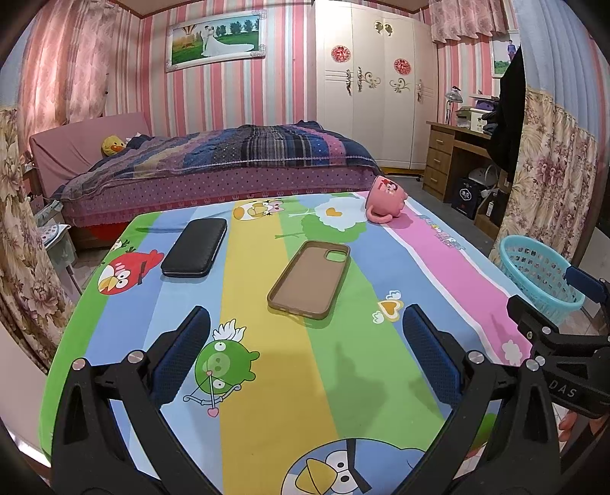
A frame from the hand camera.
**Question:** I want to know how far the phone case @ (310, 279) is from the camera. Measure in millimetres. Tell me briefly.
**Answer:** Roughly 307 millimeters.

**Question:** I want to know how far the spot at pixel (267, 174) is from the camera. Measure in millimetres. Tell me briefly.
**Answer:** Roughly 1114 millimeters.

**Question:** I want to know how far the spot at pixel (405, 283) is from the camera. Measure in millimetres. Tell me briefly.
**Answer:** Roughly 297 millimeters.

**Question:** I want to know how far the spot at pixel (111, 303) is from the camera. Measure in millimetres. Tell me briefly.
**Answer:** Roughly 246 millimeters.

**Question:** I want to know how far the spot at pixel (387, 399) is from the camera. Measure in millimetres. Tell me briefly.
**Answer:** Roughly 167 millimeters.

